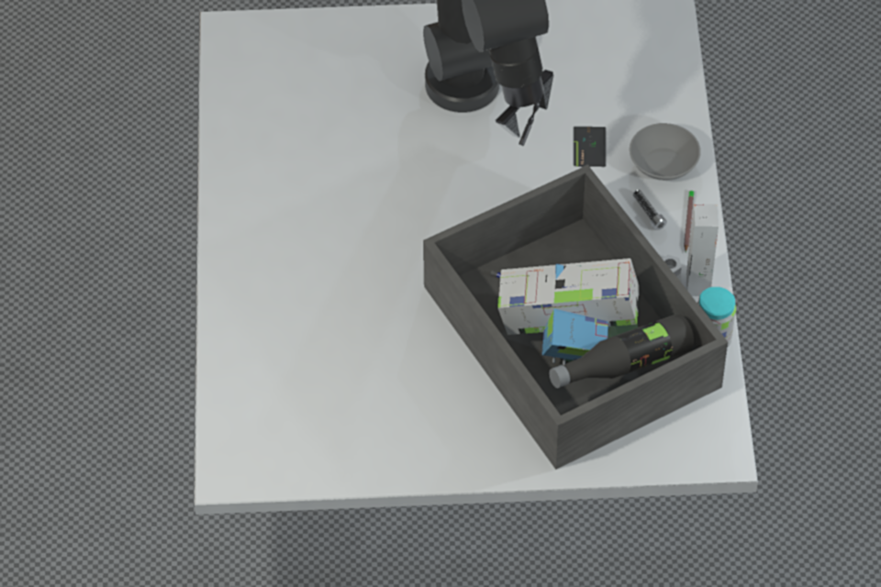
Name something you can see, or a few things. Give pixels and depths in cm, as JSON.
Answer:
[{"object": "bolt", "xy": [650, 211], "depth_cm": 449.5}, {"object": "pencil", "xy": [688, 220], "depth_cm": 449.5}]

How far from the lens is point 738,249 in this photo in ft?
18.121

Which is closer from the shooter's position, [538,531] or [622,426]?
[622,426]

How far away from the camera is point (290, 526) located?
202.61 inches

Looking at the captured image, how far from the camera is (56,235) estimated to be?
5.556 metres

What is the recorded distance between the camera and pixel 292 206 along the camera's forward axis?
4528 mm

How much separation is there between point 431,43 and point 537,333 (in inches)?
21.22

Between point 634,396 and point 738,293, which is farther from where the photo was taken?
point 738,293

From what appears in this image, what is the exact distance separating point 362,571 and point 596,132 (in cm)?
98.8

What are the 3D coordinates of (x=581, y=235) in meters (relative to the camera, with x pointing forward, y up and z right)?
(4.486, 0.093, 0.225)

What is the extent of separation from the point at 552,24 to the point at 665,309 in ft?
2.147

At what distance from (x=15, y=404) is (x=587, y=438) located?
151.2cm

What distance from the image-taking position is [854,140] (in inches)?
223.96

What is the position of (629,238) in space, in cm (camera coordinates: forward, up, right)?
(436.3, 8.5, 29.4)

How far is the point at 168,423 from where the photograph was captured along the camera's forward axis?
528.5 cm

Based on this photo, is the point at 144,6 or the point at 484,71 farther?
the point at 144,6

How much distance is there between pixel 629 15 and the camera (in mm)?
4773

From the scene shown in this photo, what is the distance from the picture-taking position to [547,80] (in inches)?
169.45
